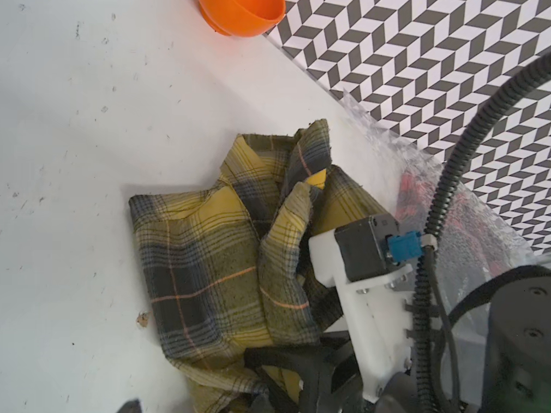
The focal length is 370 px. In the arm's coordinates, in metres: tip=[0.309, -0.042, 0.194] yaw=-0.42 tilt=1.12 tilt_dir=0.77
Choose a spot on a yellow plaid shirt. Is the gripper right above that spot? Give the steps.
Yellow plaid shirt: pixel (213, 278)
Going straight down, the gripper lands at: (44, 405)
Offset right in the picture: about 0.089 m
Offset up in the picture: about 0.077 m
Picture right, in the arm's axes = (cos(yaw), sin(yaw)) = (cos(-0.42), sin(-0.42)) = (0.913, -0.408)
Picture up, in the arm's axes = (-sin(yaw), cos(yaw)) = (0.408, 0.913)
Move = offset right * picture right + offset up * picture up = 0.089 * (0.913, -0.408) + 0.077 * (0.408, 0.913) = (0.113, 0.034) m
New position = tip + move = (0.309, -0.042) + (0.113, 0.034) = (0.422, -0.008) m
Length of the move = sqrt(0.113^2 + 0.034^2) = 0.118 m
Lined up (within 0.02 m)? 0.118 >= 0.02, so no
